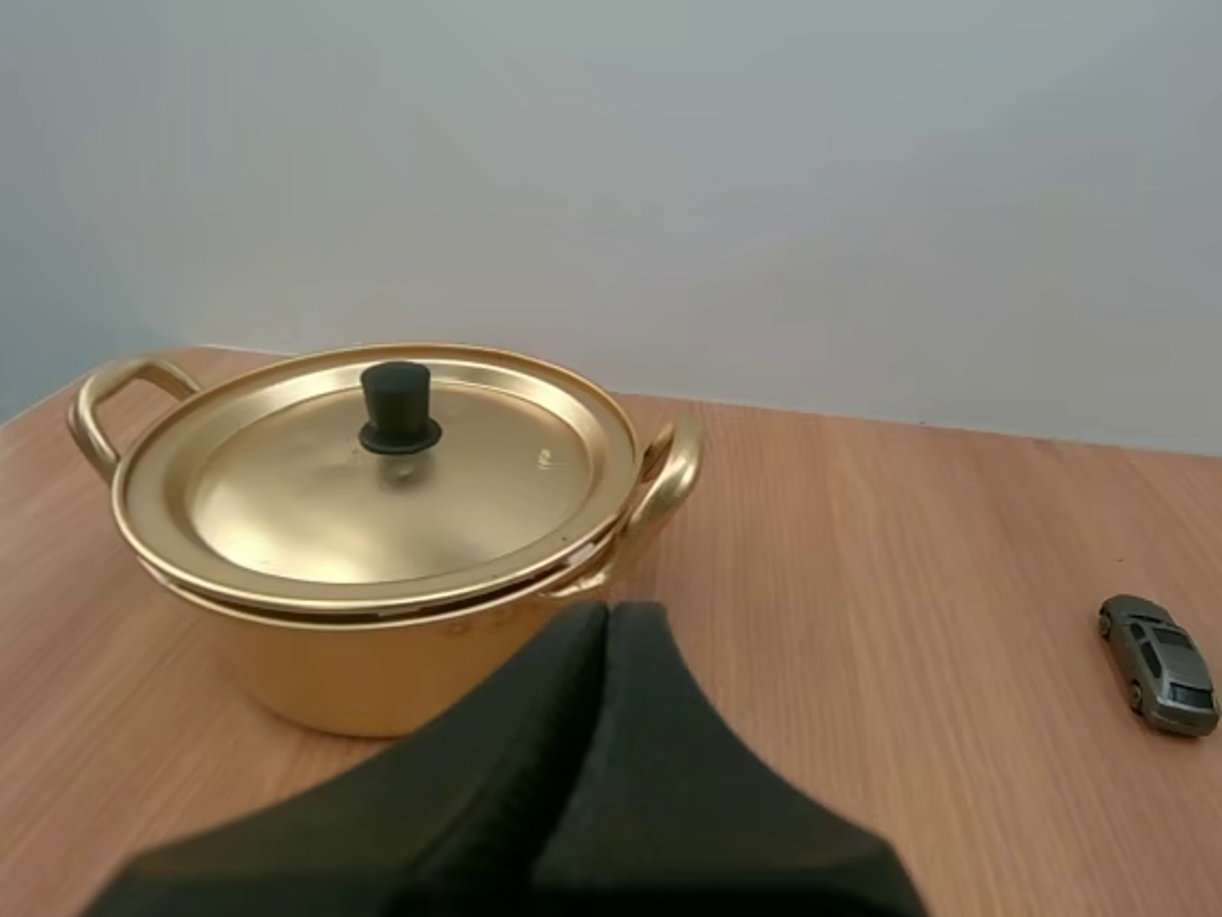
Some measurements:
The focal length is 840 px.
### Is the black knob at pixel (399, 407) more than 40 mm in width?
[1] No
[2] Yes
1

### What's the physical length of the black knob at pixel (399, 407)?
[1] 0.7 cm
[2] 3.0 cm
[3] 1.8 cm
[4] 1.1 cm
2

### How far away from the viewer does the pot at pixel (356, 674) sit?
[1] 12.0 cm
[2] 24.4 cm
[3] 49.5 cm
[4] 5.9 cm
2

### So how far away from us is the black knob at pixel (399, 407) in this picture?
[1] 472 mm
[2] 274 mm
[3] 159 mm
2

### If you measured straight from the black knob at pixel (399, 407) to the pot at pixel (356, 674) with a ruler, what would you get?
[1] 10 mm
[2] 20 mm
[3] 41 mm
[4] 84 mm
4

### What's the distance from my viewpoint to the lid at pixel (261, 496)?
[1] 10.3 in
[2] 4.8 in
1

